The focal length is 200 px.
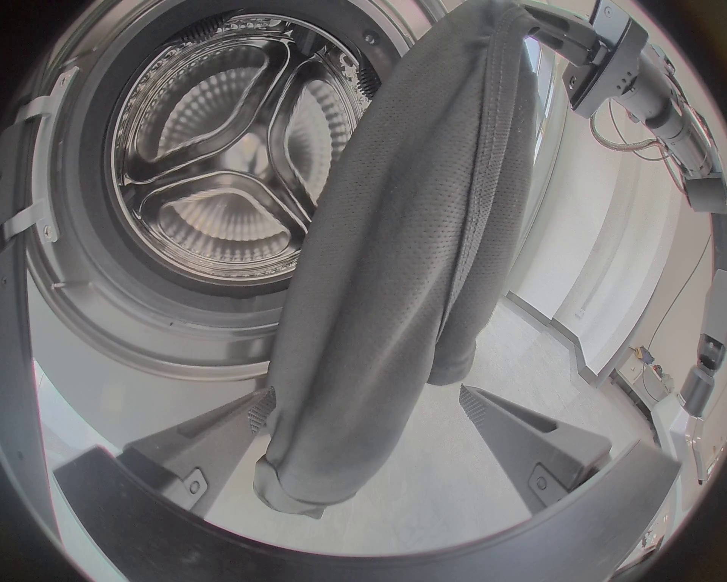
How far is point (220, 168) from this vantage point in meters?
0.285

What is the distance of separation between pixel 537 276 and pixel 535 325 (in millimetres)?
526

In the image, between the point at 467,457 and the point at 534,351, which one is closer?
the point at 467,457

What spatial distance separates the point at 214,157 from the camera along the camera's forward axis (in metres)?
0.266

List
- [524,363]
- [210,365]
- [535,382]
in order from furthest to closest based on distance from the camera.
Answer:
1. [524,363]
2. [535,382]
3. [210,365]

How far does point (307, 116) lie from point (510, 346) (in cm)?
143.0

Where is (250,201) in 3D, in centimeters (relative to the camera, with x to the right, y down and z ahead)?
(-23.5, -18.9, 35.7)

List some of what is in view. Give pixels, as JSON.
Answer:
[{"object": "garment", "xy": [394, 227]}]

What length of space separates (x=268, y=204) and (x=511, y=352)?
1.344 metres

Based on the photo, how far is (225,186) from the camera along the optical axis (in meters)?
0.312

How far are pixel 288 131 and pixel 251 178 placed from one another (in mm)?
123

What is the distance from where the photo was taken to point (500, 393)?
649 mm

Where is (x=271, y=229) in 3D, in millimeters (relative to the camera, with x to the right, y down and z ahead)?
(-210, -142, 418)

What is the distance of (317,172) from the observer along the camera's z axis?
0.412 m

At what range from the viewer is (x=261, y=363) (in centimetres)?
21.0

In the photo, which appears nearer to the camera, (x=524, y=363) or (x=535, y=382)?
(x=535, y=382)

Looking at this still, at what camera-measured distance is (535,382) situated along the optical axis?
0.766 m

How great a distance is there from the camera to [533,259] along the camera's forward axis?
1.658 meters
